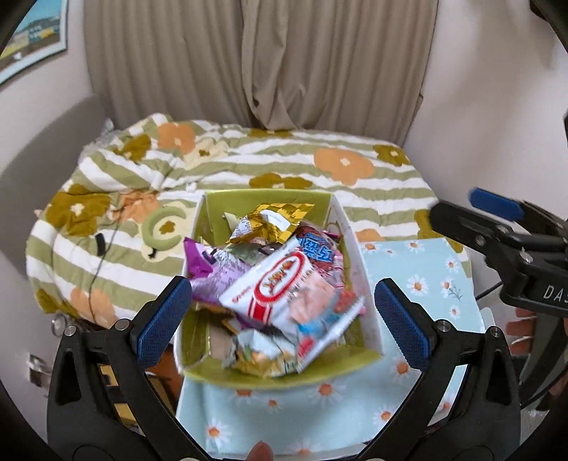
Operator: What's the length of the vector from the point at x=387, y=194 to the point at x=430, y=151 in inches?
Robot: 21.9 inches.
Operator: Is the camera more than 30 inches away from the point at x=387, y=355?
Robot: No.
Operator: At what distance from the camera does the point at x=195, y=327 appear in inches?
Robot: 10.3 inches.
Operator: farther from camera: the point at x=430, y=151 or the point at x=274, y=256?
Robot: The point at x=430, y=151.
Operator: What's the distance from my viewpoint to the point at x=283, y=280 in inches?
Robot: 8.0 inches.
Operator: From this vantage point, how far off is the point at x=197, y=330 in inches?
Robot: 10.4 inches.
